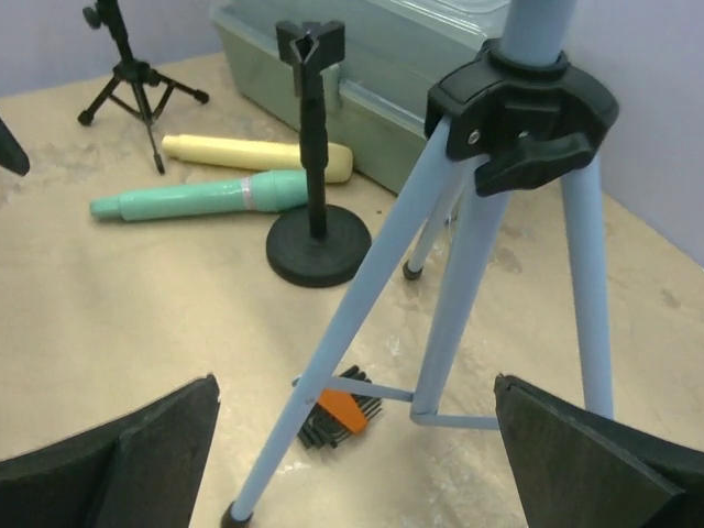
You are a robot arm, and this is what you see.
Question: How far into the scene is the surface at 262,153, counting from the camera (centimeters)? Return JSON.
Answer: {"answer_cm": 56.3}

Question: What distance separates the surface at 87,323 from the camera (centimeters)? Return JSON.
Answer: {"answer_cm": 44.2}

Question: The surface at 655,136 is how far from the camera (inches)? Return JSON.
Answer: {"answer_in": 19.9}

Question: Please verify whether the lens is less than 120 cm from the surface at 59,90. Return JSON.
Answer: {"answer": true}

